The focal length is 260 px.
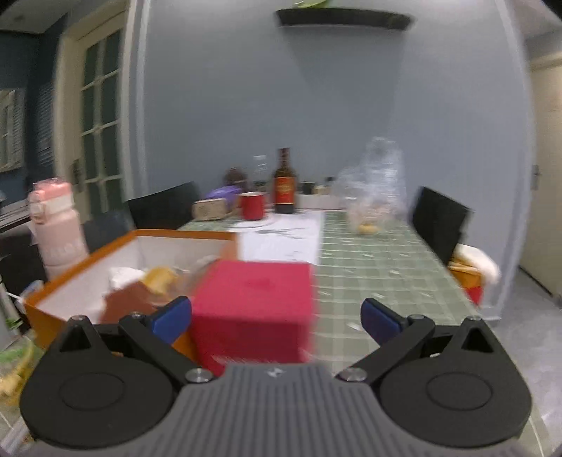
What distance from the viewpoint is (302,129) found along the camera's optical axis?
1.049 meters

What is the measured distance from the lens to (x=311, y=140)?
1059mm

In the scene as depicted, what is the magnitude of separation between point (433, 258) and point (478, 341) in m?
0.581

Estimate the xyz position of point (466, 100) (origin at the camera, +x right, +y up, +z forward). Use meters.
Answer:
(0.871, 0.619, 0.852)

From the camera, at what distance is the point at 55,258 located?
271 mm

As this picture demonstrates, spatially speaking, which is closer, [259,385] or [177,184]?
[259,385]

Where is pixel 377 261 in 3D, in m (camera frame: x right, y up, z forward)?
(0.232, -0.061, 0.575)

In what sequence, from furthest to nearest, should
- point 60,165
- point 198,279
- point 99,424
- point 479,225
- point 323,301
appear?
point 60,165 → point 479,225 → point 323,301 → point 198,279 → point 99,424

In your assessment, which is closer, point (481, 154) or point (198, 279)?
point (198, 279)

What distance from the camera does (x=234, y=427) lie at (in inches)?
1.47

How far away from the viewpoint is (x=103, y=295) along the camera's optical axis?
0.345 m

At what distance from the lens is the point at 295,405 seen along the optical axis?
0.043m

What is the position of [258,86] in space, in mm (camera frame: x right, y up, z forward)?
(-82, 650, 1013)

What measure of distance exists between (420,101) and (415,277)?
86.2 centimetres

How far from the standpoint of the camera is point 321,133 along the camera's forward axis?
3.415ft

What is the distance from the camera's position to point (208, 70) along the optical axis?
101.7 centimetres

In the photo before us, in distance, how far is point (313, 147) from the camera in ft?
3.496

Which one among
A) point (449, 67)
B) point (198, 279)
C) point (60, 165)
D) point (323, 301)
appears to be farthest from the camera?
point (60, 165)

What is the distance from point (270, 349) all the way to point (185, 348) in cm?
8.2

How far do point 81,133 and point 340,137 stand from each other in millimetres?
1713

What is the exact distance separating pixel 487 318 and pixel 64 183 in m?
1.904

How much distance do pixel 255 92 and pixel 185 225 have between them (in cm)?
65.1

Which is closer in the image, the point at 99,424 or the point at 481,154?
the point at 99,424
